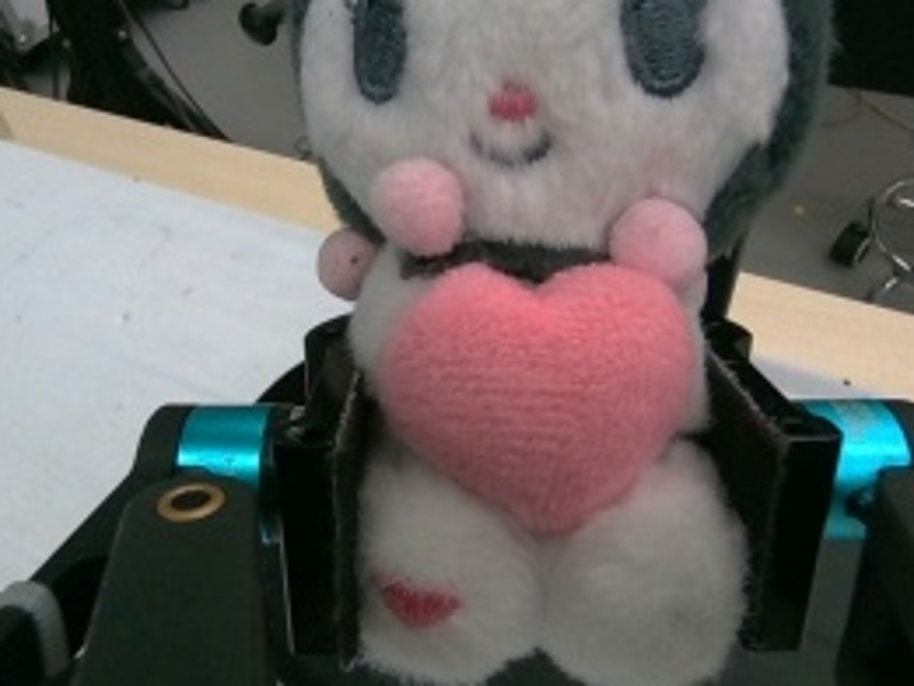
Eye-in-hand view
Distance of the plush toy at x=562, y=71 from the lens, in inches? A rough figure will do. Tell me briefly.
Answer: In camera coordinates, the plush toy at x=562, y=71 has a depth of 3 inches.
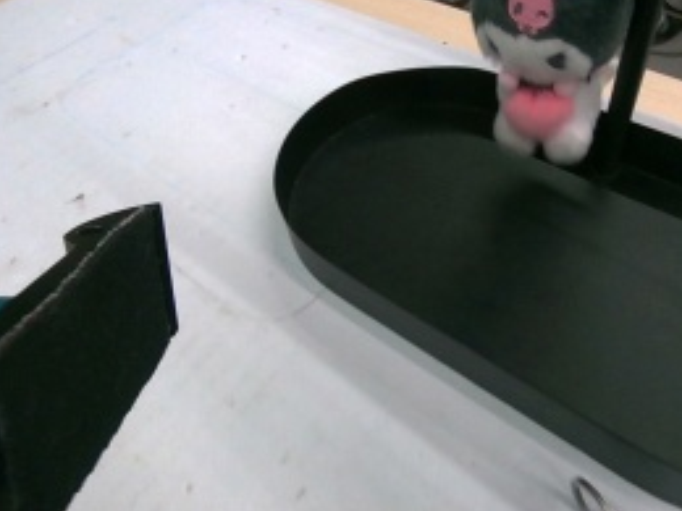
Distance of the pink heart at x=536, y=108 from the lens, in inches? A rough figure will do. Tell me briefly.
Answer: In camera coordinates, the pink heart at x=536, y=108 has a depth of 9 inches.
